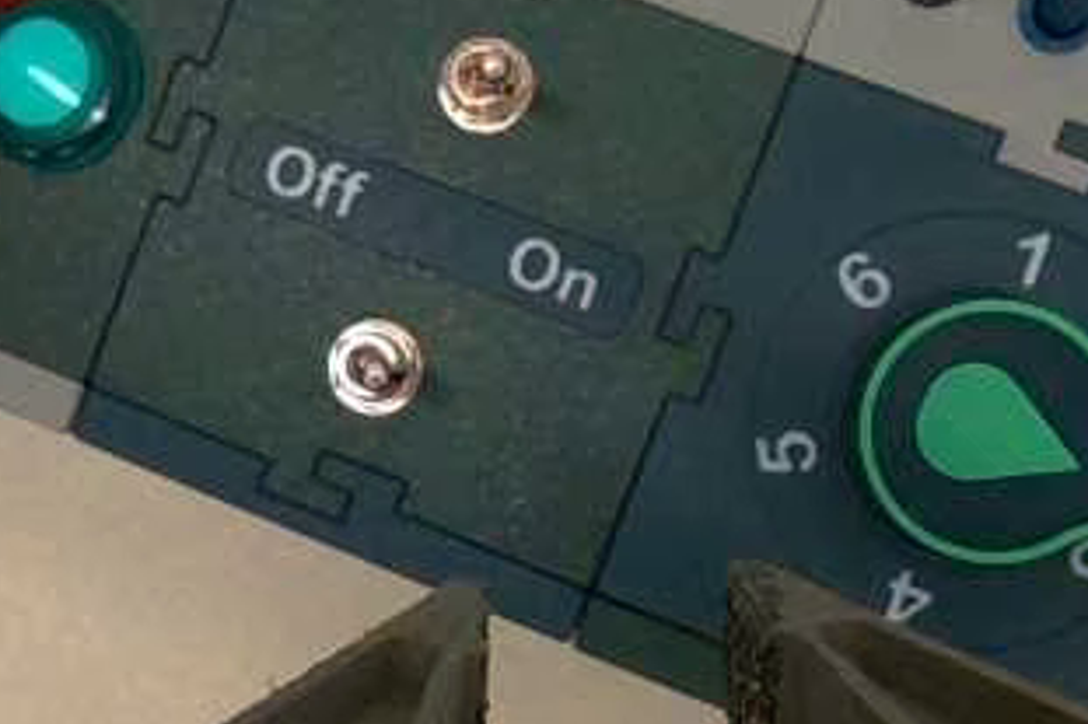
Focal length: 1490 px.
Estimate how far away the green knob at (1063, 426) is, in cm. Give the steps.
Real span ≈ 3.9 cm
Edge pixels: (1063, 320), (1063, 550)
Span in the image = 550 - 320 = 230 px
Distance = focal length * real span / span in the image = 1490 * 3.9 / 230 = 25.3 cm
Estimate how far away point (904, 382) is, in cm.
25.4
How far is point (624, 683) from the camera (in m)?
0.320
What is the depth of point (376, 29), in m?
0.270
